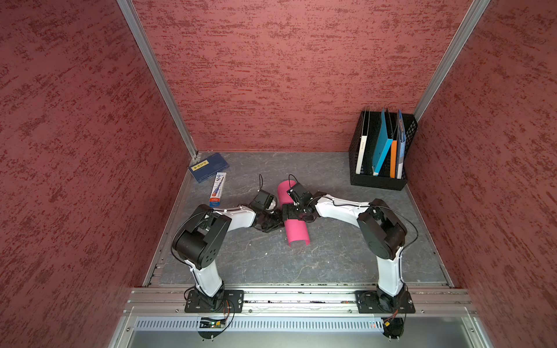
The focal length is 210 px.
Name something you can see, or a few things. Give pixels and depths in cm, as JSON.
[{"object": "blue magazine", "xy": [401, 142], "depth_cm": 85.7}, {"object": "black mesh file organizer", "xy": [411, 123], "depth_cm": 102.5}, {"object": "teal folder", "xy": [382, 146], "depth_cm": 90.2}, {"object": "white book", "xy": [363, 136], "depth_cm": 88.0}, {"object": "dark blue box", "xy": [208, 168], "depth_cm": 114.0}, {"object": "aluminium rail frame", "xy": [448, 303], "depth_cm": 78.0}]
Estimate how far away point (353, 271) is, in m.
0.831
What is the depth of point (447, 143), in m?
0.874
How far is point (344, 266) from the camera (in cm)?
83.8
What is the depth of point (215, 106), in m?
1.030
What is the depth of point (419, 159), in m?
1.047
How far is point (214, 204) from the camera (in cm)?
101.5
